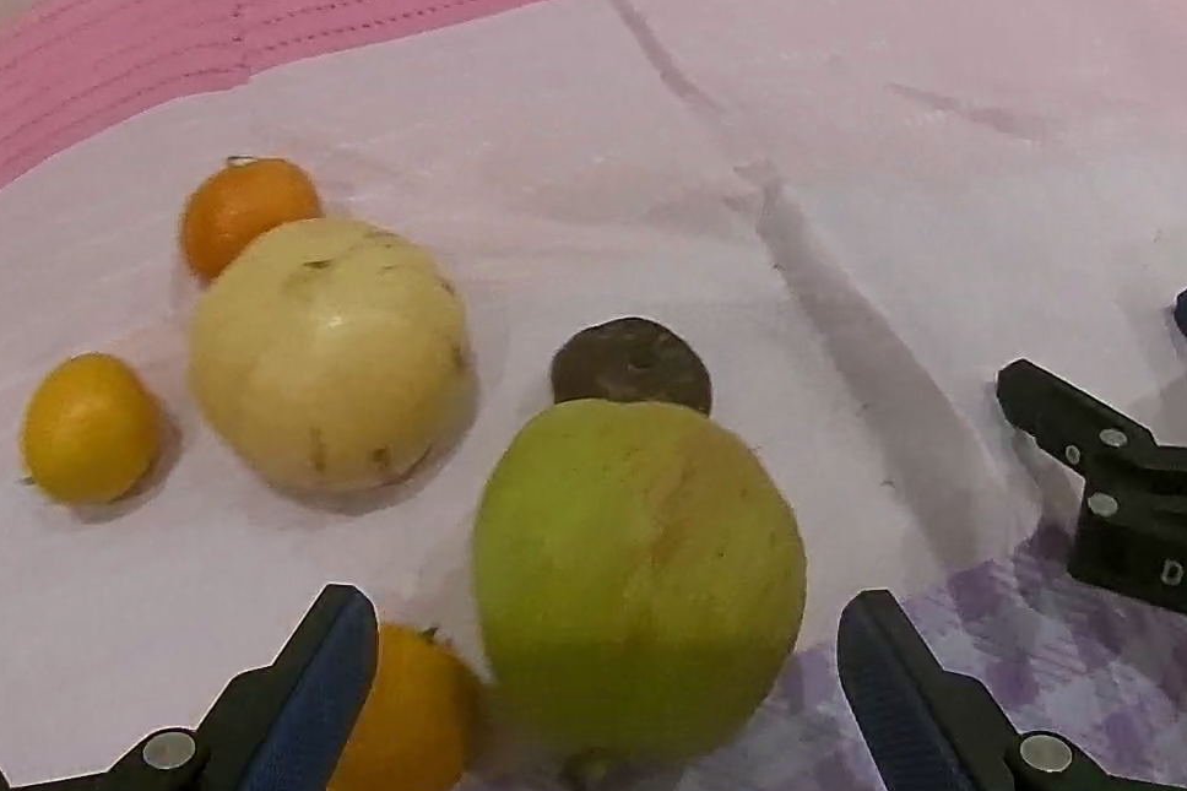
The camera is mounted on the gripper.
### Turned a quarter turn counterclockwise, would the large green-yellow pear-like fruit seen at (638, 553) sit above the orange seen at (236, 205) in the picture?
yes

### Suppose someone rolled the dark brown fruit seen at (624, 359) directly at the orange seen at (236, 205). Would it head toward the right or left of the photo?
left

